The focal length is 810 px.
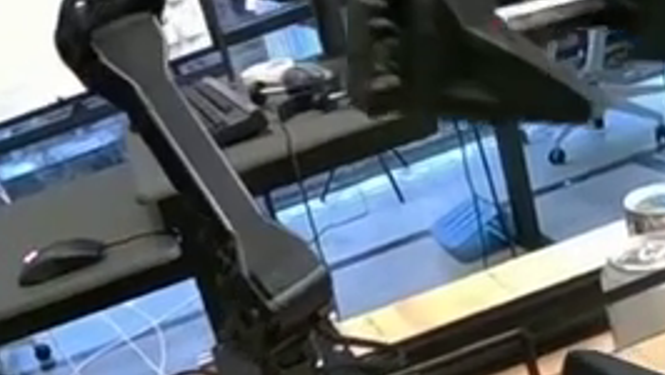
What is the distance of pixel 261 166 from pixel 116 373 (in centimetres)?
183.0

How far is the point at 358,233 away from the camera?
3360mm

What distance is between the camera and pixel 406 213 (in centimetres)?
339.2

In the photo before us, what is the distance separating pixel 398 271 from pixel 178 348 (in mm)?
825

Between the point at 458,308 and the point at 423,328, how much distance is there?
0.043 meters

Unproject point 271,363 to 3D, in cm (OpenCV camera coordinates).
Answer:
(-5.2, 14.6, 66.6)

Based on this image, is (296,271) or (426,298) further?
(426,298)

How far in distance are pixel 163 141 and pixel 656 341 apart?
0.385m

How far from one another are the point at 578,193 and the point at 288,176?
7.447 feet

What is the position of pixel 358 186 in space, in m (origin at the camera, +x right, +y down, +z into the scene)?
(0.107, -0.002, 3.853)

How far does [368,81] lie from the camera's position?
1.118 feet

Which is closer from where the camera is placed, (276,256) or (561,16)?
(561,16)

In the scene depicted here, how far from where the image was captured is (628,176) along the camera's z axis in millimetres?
3169

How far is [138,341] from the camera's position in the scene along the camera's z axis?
2.830 metres

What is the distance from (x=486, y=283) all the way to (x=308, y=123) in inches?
14.82

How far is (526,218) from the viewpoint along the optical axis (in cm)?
287.5

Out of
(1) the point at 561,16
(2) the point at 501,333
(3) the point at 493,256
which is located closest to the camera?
(1) the point at 561,16

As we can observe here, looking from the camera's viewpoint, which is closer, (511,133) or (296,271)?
(296,271)

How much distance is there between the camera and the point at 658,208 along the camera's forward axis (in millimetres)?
625

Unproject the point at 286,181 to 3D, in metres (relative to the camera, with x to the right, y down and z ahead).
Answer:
(-0.063, -0.007, 1.063)

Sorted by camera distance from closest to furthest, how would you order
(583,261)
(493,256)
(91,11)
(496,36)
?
(496,36), (91,11), (583,261), (493,256)

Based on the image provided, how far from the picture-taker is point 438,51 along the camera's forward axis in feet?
1.088

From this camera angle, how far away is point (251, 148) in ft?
3.567
